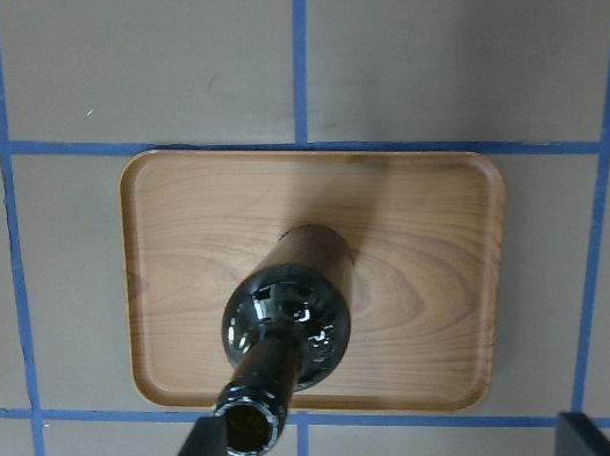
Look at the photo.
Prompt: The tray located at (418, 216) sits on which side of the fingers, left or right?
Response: Right

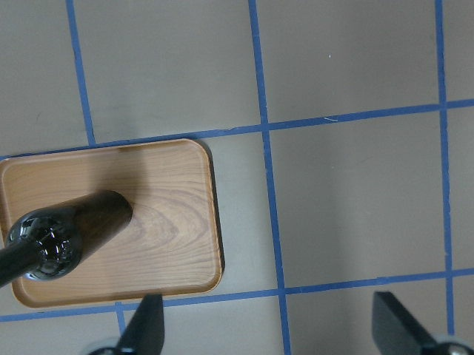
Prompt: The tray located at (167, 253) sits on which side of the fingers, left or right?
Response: Left

